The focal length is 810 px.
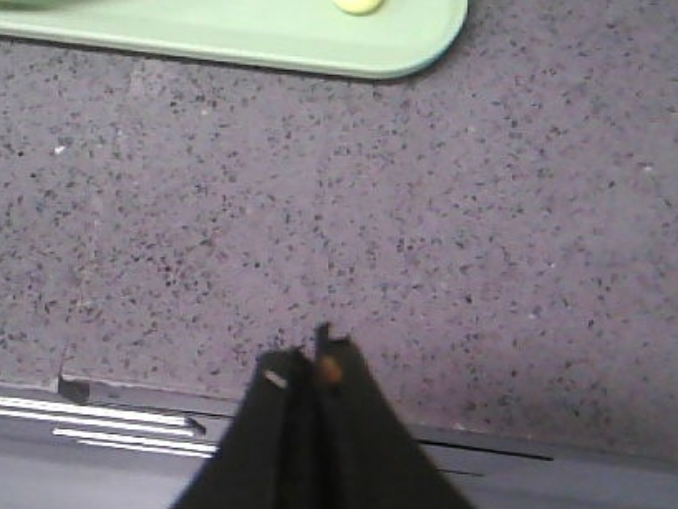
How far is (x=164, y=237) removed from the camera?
0.29 meters

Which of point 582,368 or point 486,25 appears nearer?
point 582,368

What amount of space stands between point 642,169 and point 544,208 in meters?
0.04

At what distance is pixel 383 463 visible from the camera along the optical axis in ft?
0.28

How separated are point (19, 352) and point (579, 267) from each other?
195 millimetres

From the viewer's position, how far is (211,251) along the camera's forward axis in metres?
0.29

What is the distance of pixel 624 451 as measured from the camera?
0.27 metres

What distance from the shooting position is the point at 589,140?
30.6 cm

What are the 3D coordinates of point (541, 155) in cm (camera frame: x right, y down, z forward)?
(7.4, -3.7, 30.4)

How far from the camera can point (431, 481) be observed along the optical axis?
3.20 inches

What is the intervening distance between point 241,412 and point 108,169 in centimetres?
22.2

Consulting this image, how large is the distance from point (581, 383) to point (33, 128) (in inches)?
8.52

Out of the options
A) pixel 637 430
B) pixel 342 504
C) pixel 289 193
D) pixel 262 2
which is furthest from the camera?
pixel 262 2

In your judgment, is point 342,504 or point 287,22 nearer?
point 342,504

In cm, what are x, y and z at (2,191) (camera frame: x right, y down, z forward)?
(-12.4, -2.3, 29.5)

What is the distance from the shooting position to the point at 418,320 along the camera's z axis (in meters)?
0.28

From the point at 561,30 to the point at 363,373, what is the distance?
0.25 metres

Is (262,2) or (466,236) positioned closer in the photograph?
(466,236)

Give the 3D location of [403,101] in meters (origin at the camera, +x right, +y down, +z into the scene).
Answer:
(0.025, -0.058, 0.309)

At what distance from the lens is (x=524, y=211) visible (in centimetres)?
29.7

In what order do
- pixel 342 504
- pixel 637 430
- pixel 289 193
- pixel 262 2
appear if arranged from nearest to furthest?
pixel 342 504, pixel 637 430, pixel 289 193, pixel 262 2

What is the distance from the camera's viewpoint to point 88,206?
0.29m

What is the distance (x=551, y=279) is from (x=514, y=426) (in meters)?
0.05
